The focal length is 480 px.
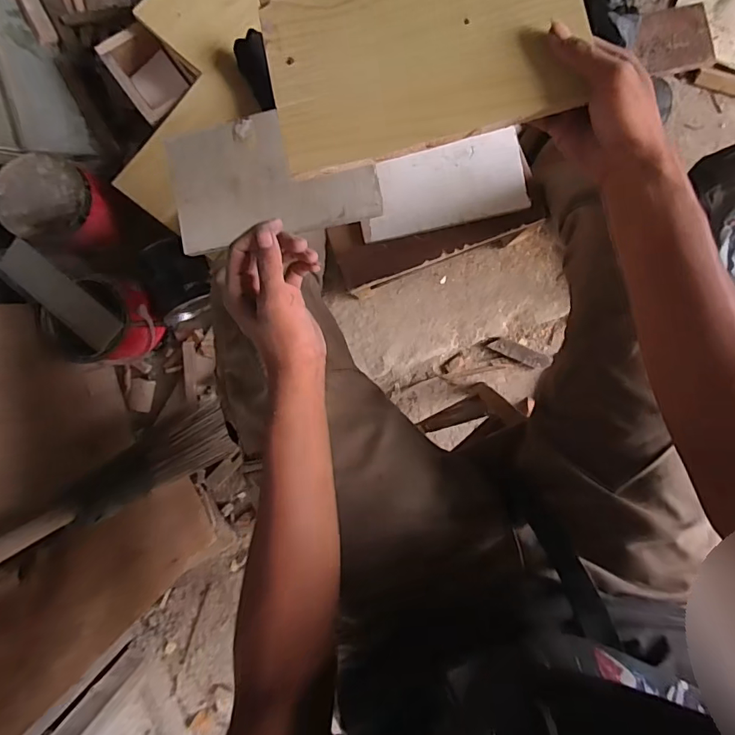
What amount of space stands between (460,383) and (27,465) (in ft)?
2.447

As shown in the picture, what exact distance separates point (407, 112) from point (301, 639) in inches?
16.36

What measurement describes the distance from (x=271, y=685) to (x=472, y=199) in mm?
592

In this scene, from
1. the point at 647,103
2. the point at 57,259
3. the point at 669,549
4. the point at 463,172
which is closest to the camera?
the point at 647,103

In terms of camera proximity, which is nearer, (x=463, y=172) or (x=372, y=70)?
(x=372, y=70)

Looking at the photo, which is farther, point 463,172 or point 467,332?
point 467,332

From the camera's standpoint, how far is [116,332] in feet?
2.725

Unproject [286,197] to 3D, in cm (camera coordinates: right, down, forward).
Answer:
(-9.8, -21.1, 56.4)

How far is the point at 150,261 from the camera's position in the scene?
96.0 centimetres

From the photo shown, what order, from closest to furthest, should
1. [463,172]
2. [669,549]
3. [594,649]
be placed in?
[594,649] → [669,549] → [463,172]

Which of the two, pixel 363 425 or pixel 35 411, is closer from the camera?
pixel 363 425

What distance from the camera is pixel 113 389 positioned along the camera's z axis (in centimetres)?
96.5

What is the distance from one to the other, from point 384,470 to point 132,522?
1.767 feet

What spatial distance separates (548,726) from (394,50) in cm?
47.1

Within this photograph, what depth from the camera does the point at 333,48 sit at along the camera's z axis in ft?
1.173

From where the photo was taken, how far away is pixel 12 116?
846mm

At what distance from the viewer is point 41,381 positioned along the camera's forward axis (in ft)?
2.800

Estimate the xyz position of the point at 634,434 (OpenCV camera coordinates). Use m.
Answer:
(0.238, 0.056, 0.422)

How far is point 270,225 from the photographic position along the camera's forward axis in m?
0.387

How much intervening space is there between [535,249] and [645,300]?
569 mm

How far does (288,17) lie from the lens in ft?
1.170

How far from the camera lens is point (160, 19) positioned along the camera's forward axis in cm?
78.5

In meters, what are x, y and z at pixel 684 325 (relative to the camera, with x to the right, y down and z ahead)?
(0.231, -0.033, 0.334)
